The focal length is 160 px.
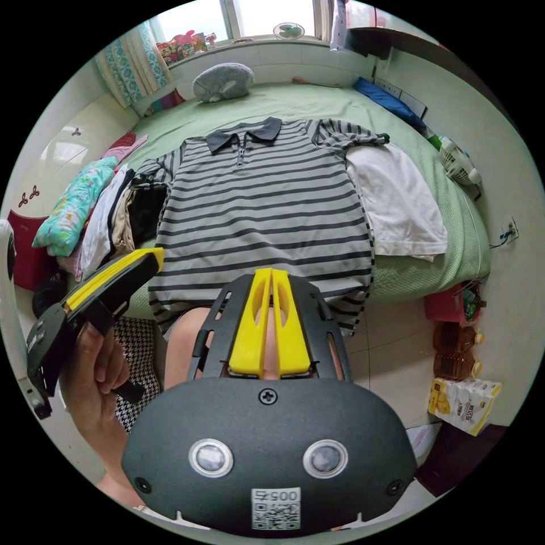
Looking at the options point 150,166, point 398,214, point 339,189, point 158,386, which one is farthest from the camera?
point 158,386

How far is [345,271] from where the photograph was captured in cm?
30.4

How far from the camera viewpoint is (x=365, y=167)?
286 mm

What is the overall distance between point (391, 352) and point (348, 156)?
947 millimetres

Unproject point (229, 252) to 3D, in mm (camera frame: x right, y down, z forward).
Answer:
(-96, -48, 329)

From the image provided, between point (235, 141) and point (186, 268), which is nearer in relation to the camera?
point (186, 268)

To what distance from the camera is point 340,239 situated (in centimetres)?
30.9

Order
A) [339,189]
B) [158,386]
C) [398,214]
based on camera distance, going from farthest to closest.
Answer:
[158,386] → [339,189] → [398,214]

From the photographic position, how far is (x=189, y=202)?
37.5 centimetres

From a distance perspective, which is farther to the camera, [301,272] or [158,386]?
[158,386]

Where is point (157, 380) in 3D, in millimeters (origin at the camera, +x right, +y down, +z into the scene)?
(-705, 637, 667)

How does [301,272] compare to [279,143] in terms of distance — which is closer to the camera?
[301,272]

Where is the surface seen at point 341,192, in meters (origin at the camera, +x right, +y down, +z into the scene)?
(0.159, -0.195, 0.325)

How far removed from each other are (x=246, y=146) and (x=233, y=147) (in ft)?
0.150

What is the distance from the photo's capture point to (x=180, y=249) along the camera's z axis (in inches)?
13.79

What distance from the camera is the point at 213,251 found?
33.5 cm

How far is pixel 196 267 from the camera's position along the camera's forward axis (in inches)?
13.26

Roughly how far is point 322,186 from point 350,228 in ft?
0.423

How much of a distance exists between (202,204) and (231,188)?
0.088 meters

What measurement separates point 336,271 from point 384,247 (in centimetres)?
11.9

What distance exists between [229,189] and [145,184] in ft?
0.864

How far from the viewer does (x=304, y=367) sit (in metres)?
0.059

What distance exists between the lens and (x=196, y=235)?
351 millimetres
